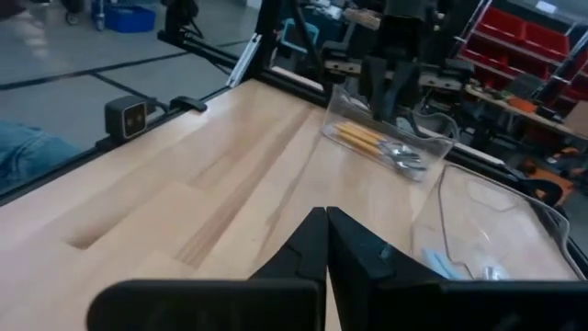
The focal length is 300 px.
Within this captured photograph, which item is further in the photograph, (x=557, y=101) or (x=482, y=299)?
(x=557, y=101)

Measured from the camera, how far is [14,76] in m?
1.705

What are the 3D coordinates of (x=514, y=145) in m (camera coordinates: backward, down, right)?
(-2.673, -0.177, 1.968)

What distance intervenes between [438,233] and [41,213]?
19.17 inches

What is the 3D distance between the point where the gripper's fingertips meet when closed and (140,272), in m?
0.218

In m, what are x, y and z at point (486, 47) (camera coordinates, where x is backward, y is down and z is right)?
(-3.278, -1.316, 2.106)

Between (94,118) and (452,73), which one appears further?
(94,118)

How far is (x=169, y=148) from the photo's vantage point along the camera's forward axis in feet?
1.318

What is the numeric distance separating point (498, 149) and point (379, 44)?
2.921 metres

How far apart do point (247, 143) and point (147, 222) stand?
0.709ft

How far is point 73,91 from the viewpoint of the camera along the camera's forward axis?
1802mm

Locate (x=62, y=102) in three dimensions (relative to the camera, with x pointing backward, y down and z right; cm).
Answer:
(-168.5, -36.0, -135.7)

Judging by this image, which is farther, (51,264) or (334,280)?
(51,264)

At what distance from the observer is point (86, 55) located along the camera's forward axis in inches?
86.19

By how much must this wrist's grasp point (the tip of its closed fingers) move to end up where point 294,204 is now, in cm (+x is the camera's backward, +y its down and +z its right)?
(-28.3, 3.3, -1.5)

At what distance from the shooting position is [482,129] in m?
2.660

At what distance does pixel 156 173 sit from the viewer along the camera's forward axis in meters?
0.357

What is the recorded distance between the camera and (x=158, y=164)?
14.64 inches

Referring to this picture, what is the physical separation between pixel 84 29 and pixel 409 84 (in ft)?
10.385

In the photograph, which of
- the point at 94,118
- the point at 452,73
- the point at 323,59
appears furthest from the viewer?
the point at 94,118

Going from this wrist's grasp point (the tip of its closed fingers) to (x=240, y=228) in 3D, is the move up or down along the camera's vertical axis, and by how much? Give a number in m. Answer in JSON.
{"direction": "down", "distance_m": 0.052}

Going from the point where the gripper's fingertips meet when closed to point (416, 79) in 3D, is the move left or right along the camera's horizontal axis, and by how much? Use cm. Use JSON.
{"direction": "right", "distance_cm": 13.2}

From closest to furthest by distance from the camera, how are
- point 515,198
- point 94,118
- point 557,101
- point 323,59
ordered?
point 323,59, point 515,198, point 94,118, point 557,101

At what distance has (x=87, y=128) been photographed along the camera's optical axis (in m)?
1.592

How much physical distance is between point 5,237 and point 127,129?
0.173m

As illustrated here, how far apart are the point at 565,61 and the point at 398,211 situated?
381.3cm

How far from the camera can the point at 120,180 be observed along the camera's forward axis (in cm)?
32.9
